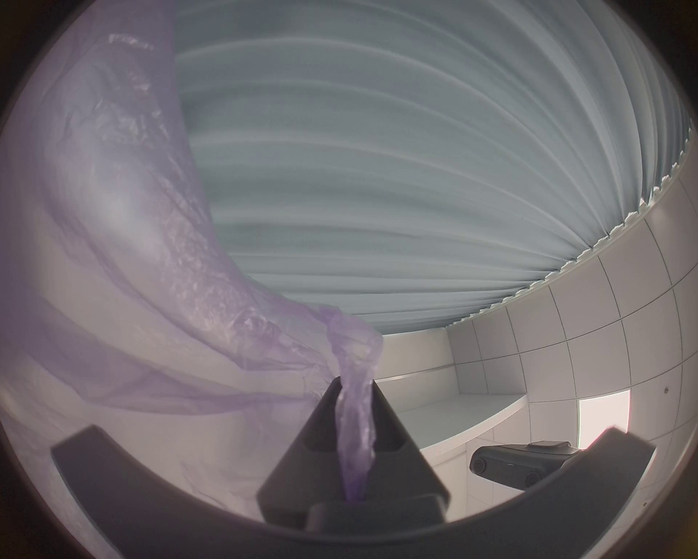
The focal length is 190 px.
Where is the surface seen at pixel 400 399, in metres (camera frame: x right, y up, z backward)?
(0.702, -1.595, -2.211)

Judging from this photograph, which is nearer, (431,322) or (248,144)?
(248,144)

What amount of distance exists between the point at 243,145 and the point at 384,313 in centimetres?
146.6

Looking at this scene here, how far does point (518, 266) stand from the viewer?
1014 mm

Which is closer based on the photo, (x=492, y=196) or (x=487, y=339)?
(x=492, y=196)

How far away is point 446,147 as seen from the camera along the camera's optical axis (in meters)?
0.36

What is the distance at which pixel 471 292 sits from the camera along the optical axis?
53.73 inches

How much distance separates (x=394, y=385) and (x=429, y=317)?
3.600ft

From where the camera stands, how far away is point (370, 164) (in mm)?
410

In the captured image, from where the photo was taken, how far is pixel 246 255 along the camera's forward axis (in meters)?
0.64

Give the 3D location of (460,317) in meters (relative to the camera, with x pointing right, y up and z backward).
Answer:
(1.458, -0.480, -2.204)

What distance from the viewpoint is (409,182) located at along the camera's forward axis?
0.47 metres

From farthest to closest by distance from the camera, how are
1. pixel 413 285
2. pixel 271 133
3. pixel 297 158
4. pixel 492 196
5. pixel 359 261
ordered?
pixel 413 285 > pixel 359 261 > pixel 492 196 > pixel 297 158 > pixel 271 133

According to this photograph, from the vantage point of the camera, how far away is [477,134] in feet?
1.07

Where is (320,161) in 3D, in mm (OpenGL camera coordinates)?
(-67, 284, -401)

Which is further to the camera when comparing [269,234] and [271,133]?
[269,234]

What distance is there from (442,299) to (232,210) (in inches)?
59.01

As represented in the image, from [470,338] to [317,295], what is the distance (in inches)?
86.06

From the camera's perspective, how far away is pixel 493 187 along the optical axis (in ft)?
1.52

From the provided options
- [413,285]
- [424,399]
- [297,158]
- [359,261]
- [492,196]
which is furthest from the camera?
[424,399]

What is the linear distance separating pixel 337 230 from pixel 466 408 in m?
2.22

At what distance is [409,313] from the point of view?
5.562 ft

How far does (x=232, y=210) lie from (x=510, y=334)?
2412 millimetres
